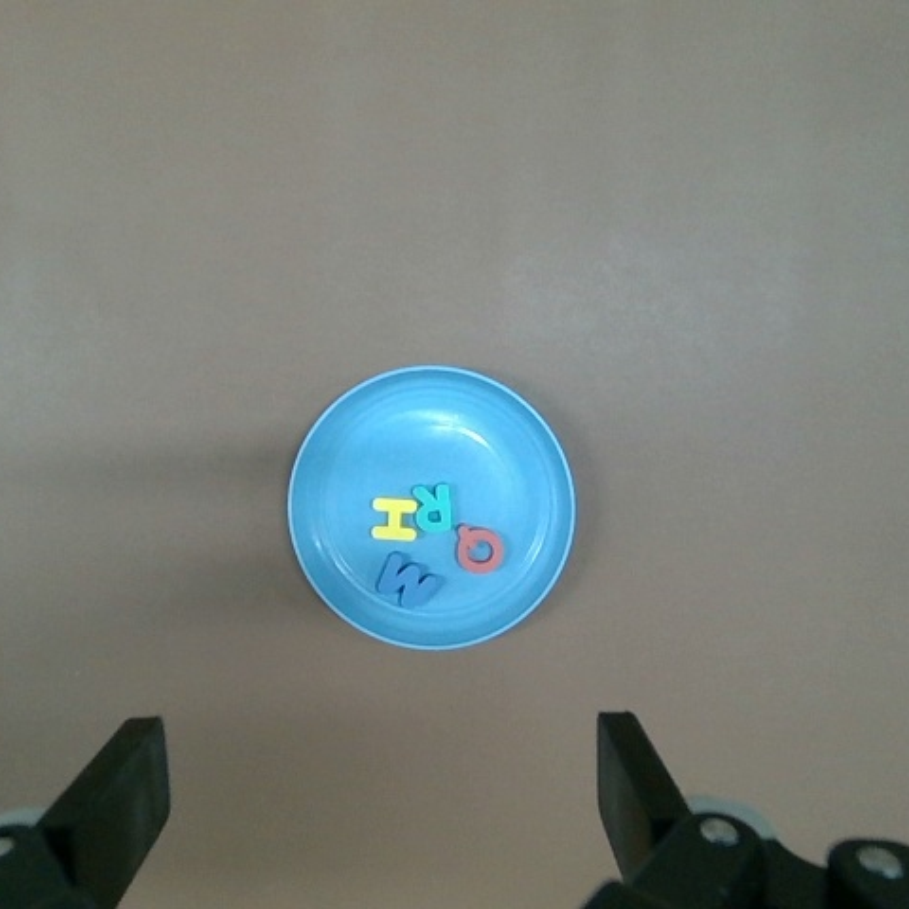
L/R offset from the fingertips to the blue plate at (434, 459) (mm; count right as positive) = 16
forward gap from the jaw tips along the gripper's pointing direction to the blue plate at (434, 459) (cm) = 36
